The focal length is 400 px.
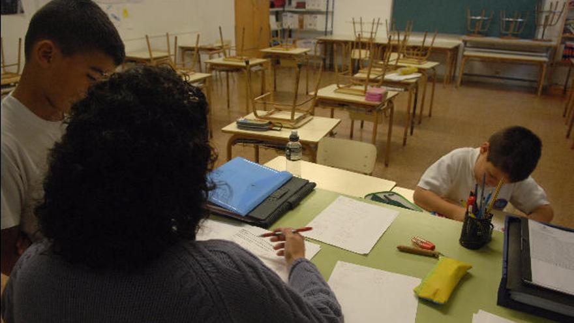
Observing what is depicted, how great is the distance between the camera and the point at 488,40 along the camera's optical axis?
22.5ft

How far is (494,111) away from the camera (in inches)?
221

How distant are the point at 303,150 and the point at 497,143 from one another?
3.92 ft

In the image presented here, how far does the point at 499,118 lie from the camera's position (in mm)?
5262

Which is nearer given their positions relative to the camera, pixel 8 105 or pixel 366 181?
pixel 8 105

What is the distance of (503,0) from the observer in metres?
6.95

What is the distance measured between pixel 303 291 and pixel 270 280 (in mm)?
257

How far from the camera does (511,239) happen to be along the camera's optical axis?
3.74ft

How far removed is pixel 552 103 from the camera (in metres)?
6.12

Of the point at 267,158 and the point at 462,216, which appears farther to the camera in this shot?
the point at 267,158

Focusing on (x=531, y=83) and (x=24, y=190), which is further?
(x=531, y=83)

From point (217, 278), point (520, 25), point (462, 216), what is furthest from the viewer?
point (520, 25)

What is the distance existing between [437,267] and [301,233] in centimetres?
41

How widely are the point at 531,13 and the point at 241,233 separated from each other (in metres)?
7.46

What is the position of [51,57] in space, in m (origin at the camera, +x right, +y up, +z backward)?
(-0.57, 0.25, -0.98)

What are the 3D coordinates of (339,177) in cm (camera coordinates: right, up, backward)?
(26, -8, -196)

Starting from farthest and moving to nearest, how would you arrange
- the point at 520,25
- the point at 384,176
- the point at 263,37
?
the point at 263,37 → the point at 520,25 → the point at 384,176

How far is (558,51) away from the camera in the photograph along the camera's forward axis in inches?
262

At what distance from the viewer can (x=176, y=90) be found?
2.06 feet

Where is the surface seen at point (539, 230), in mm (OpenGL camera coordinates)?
(743, -202, -1186)

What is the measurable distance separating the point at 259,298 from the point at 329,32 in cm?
879

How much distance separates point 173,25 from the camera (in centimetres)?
658

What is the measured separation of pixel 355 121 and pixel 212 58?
2922 millimetres
